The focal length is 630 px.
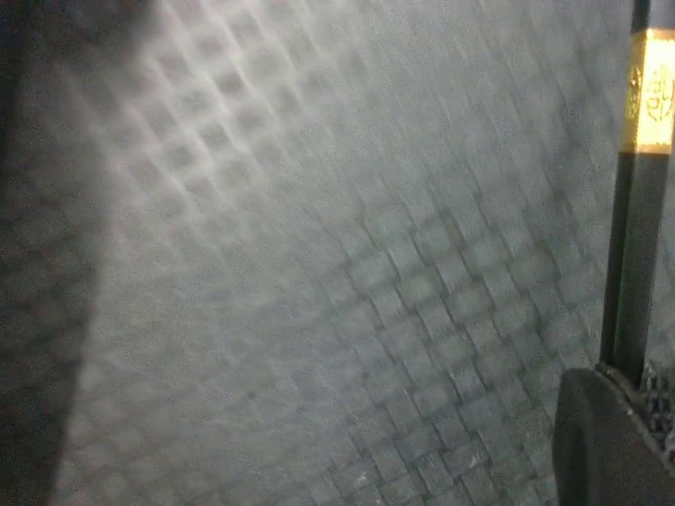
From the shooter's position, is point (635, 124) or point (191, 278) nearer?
point (635, 124)

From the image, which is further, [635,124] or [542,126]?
[542,126]

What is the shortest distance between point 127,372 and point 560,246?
123mm

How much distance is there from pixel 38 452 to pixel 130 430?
0.026 metres

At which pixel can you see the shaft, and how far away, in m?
(635,246), 0.108 m

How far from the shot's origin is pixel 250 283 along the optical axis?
173 mm

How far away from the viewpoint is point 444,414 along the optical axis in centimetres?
17.8

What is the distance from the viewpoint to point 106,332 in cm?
17.6

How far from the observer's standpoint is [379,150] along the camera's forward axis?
0.548ft

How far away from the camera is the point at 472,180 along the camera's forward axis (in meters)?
0.168

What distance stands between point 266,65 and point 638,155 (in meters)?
0.096

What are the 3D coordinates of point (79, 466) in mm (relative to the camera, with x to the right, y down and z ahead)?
(-71, 59, 182)

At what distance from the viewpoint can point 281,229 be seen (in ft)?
0.561

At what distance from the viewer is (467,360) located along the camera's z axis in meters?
0.175

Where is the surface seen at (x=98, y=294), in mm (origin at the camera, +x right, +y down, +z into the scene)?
(-63, 11, 174)

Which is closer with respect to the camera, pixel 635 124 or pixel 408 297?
pixel 635 124

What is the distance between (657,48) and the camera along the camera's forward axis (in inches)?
4.07
